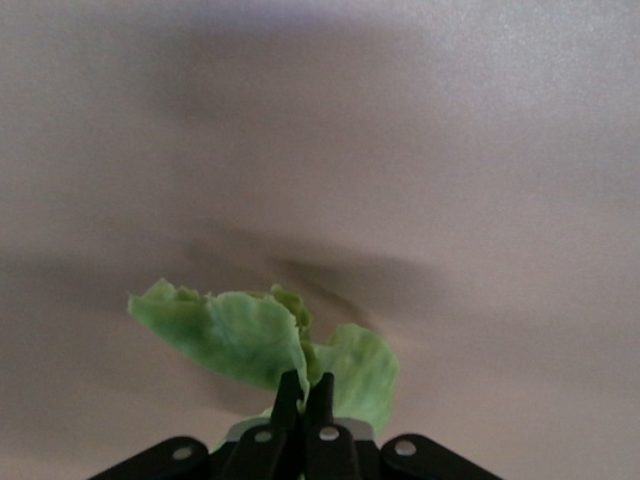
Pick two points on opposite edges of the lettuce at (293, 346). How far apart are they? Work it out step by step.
Real size ≈ 9.9 cm
Opposite edges: (149, 291), (394, 385)
Size in pixels = √((394 - 149)² + (385 - 291)²) = 262 px
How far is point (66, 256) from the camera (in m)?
0.207
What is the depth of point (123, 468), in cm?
10.3
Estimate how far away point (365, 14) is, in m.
0.162
